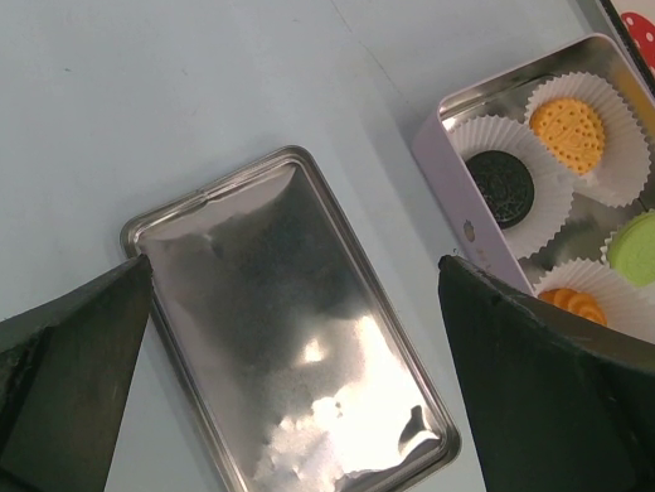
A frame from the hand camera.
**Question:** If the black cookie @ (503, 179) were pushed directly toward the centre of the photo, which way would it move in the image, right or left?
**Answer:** left

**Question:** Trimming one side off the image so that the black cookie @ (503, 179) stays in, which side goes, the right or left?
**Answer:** left

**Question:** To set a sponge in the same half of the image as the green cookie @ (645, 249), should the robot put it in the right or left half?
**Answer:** right

